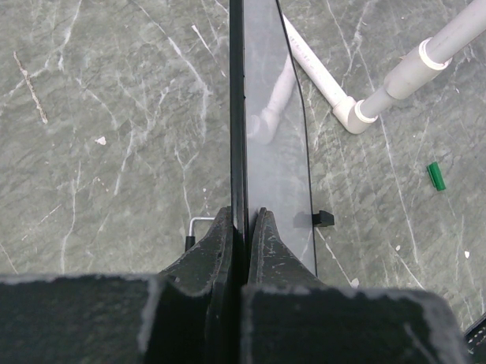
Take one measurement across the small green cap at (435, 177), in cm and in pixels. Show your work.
Actual size ~ 4.0 cm
Endpoints: (431, 163), (440, 190)
Size in pixels = sqrt((440 - 431)**2 + (190 - 163)**2) = 28 px
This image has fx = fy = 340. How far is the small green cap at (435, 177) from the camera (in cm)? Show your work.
Depth = focal length * actual size / size in pixels = 340 * 4.0 / 28 = 48.6 cm
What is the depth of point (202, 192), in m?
0.42
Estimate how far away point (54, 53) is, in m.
0.42
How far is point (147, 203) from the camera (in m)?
0.40
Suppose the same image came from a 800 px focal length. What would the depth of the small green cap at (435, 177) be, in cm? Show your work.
Depth = focal length * actual size / size in pixels = 800 * 4.0 / 28 = 114.3 cm
